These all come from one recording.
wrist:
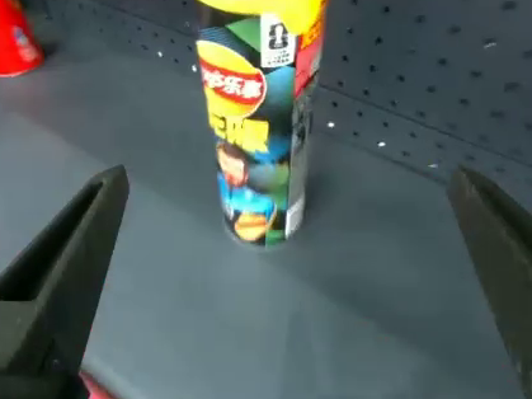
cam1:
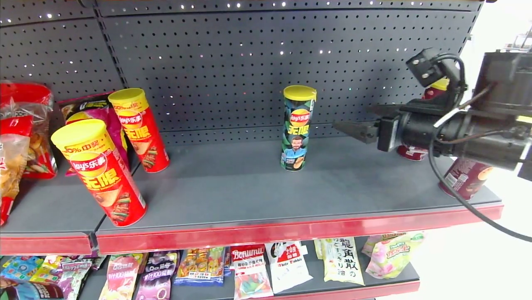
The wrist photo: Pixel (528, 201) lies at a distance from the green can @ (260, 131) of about 25.0 cm.
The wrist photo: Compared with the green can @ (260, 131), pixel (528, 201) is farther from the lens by 11.6 cm.
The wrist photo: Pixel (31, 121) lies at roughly 41.6 cm from the camera.
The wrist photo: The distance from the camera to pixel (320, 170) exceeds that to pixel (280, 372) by 11.1 cm.
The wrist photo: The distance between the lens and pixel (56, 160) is 38.3 cm.
